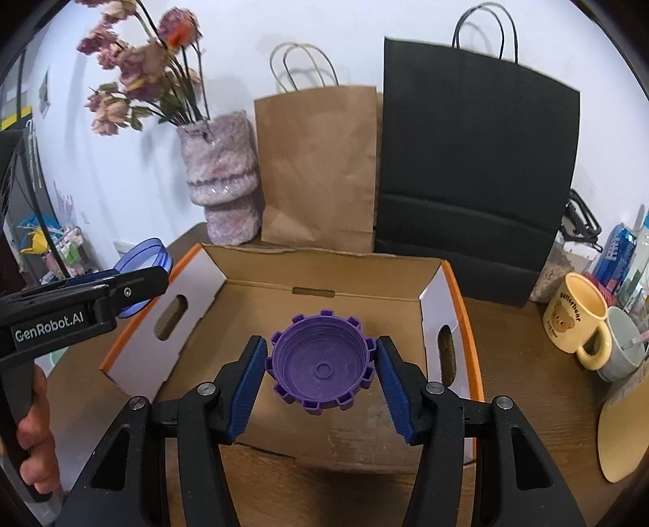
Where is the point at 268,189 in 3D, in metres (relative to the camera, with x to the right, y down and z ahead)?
(-0.089, -0.148, 0.403)

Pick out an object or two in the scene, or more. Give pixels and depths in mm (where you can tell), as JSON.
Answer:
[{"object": "yellow mug", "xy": [577, 324]}, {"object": "grey cup", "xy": [617, 351]}, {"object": "purple toothed cap", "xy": [321, 366], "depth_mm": 114}]

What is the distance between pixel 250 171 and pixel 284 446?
1.272ft

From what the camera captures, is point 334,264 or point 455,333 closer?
point 455,333

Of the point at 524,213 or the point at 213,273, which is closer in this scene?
the point at 524,213

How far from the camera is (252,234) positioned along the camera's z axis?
1.460ft

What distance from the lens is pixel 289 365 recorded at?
11.5 centimetres

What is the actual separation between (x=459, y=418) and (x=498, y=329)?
0.281 metres

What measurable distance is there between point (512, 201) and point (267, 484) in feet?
1.249

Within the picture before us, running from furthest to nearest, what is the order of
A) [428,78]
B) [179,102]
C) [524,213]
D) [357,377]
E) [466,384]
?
[179,102] > [524,213] > [428,78] > [466,384] > [357,377]

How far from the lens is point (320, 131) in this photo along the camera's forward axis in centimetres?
30.4

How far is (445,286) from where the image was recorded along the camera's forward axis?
246 mm

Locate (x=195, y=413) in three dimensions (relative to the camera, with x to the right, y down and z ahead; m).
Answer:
(-0.037, 0.040, 0.058)

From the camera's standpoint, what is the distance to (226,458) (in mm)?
166

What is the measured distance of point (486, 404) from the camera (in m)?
0.063

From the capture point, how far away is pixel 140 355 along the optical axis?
20.1 centimetres

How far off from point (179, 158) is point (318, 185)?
39.0 centimetres

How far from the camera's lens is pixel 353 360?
11.2cm
